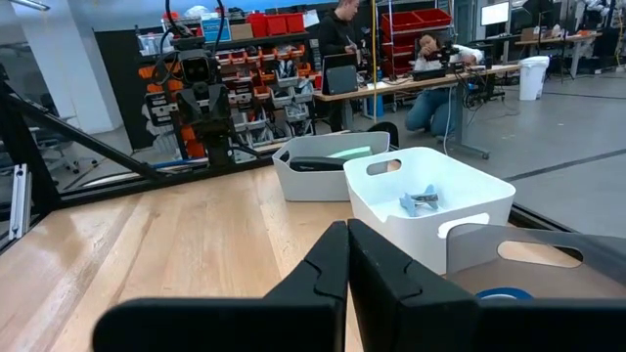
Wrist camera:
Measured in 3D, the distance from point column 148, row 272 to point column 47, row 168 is 43.4 centimeters.
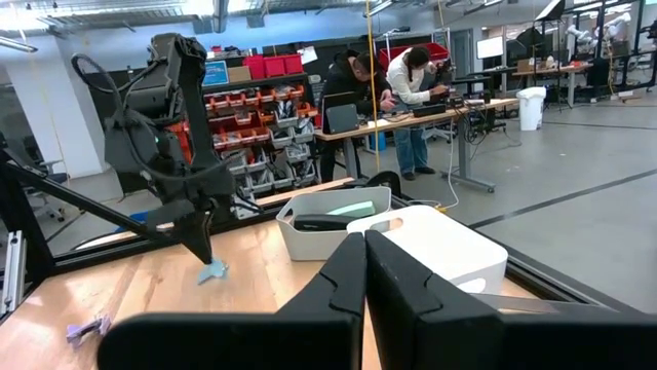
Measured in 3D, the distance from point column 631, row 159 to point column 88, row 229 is 528.0 centimeters.
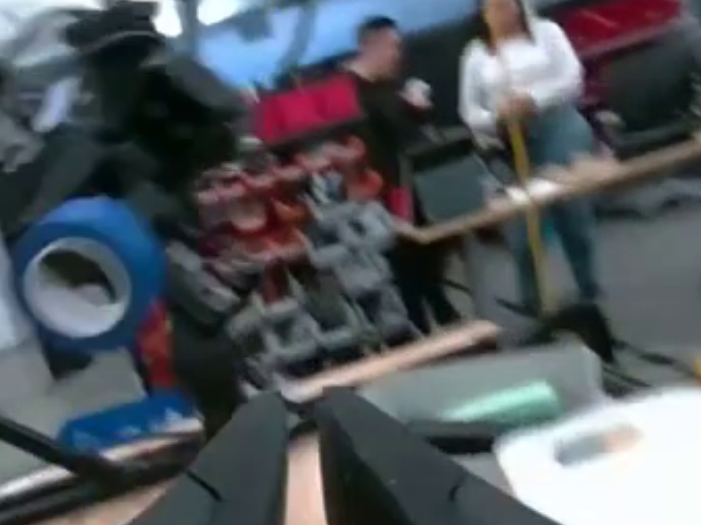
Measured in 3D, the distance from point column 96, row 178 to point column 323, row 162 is 202.8 centimeters.
